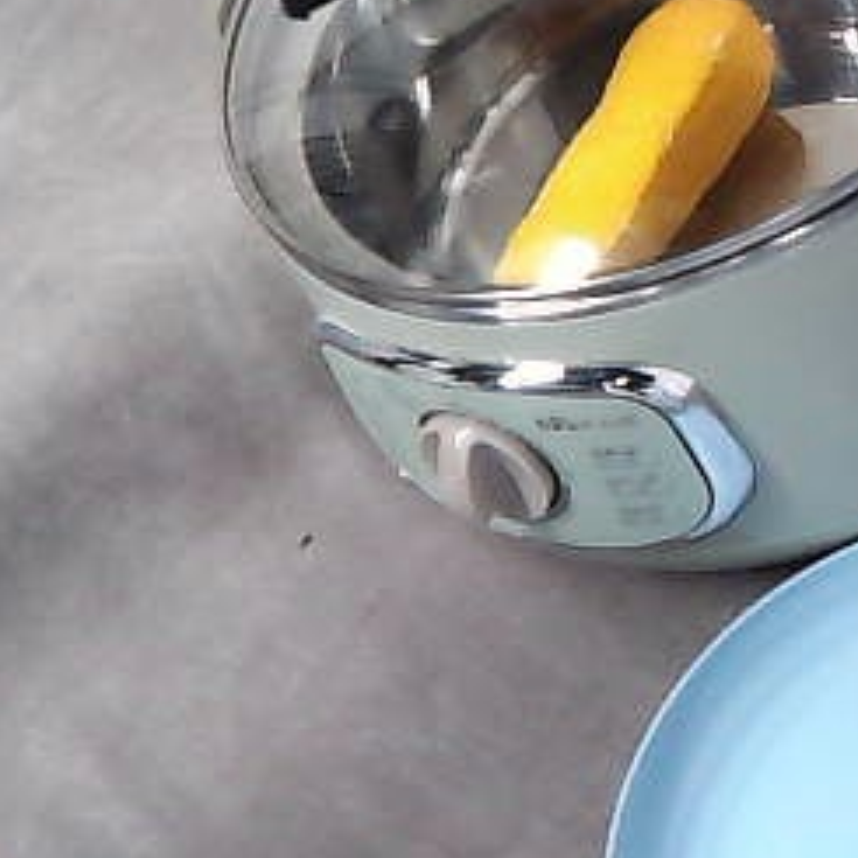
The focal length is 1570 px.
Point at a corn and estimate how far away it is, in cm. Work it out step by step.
Position in the image: (653, 138)
Opposite edges: (590, 124), (705, 191)
Apparent span = sqrt((705 - 590)^2 + (191 - 124)^2) = 133 px
True span ≈ 3.8 cm
Distance = focal length * true span / apparent span = 1570 * 3.8 / 133 = 44.9 cm
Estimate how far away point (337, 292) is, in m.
0.392
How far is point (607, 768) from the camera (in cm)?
44.2
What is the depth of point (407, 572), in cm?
50.8
